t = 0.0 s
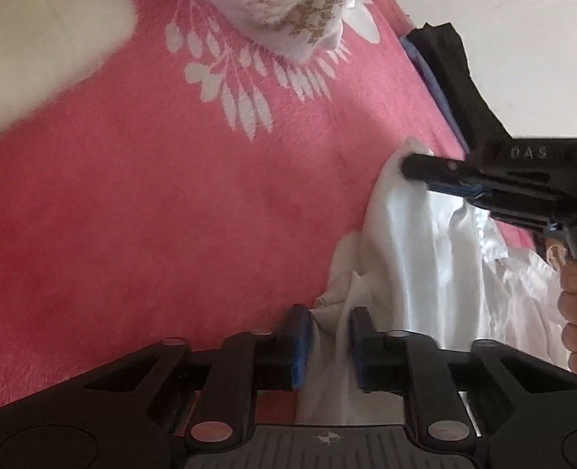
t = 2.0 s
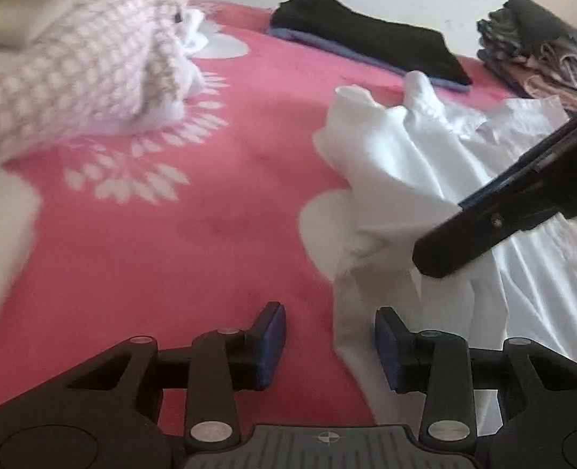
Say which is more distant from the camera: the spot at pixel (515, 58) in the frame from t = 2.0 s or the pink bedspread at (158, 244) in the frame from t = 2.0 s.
the spot at pixel (515, 58) in the frame from t = 2.0 s

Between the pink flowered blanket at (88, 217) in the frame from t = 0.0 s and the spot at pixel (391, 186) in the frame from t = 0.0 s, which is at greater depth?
the spot at pixel (391, 186) in the frame from t = 0.0 s

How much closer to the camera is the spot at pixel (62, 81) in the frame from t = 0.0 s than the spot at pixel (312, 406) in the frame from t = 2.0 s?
3.1 centimetres

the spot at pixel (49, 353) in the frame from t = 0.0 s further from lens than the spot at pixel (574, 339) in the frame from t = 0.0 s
no

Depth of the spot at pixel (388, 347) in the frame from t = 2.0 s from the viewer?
approximately 11.1 centimetres

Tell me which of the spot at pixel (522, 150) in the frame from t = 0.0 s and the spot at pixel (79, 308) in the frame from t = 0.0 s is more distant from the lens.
the spot at pixel (522, 150) in the frame from t = 0.0 s

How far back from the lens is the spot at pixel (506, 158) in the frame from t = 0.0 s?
approximately 18.4 centimetres

